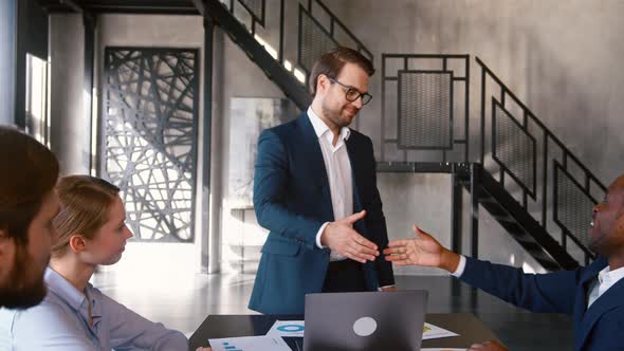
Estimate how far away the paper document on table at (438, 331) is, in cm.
212.3
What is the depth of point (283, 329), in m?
2.125
